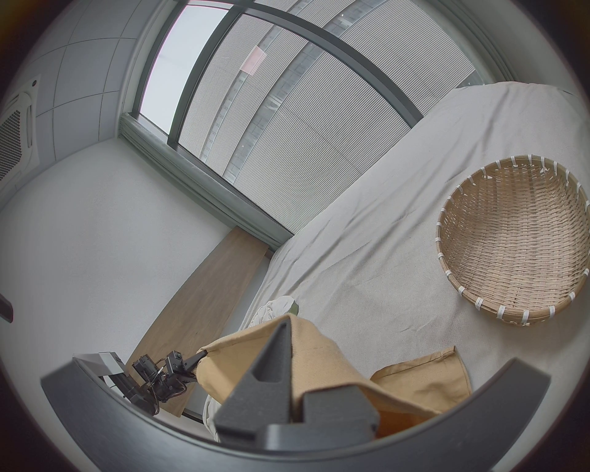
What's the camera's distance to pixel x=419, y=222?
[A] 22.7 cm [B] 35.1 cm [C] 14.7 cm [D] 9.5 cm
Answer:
[B] 35.1 cm
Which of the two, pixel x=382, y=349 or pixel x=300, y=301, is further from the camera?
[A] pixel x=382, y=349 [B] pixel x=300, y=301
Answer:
[B] pixel x=300, y=301
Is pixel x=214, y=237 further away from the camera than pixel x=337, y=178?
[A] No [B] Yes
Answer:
[B] Yes
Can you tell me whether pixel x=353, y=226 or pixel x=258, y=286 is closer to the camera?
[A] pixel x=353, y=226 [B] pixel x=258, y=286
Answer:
[A] pixel x=353, y=226
